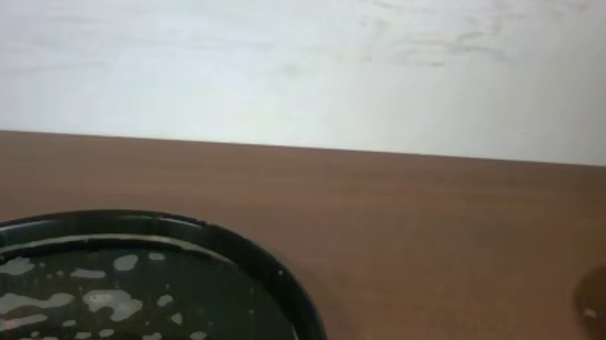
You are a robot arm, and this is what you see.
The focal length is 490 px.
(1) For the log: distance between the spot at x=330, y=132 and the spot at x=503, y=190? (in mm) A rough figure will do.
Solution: 216 millimeters
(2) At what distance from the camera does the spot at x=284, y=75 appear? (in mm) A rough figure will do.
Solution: 598 millimeters
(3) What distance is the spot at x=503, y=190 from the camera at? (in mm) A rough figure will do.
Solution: 533 millimeters
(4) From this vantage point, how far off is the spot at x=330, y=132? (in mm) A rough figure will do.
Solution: 620 millimeters
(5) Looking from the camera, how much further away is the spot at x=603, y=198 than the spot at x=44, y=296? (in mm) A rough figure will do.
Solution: 157 millimeters
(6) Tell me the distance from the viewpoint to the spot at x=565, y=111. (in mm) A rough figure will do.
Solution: 579 millimeters
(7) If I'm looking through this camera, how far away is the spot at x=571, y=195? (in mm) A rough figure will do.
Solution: 523 millimeters
